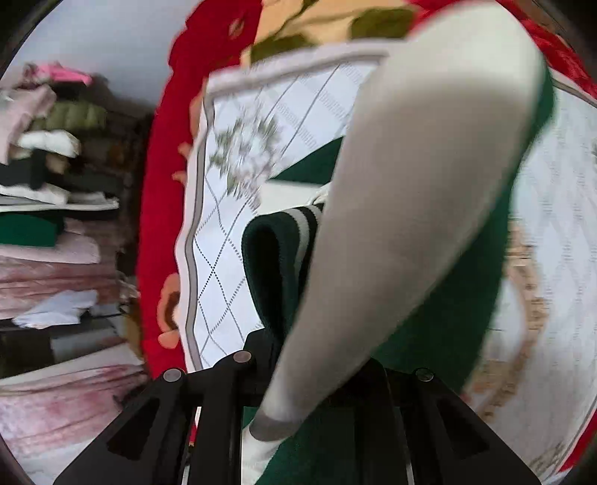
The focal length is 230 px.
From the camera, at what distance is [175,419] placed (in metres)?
0.048

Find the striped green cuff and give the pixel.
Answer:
[284,254]

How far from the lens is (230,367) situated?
7.3cm

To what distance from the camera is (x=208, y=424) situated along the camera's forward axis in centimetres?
4.7

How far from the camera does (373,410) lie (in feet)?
0.173

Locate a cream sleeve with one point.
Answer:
(410, 209)

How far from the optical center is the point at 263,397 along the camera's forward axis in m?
0.067

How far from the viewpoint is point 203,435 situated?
0.043 meters

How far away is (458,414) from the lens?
0.147 ft

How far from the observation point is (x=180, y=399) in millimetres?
55
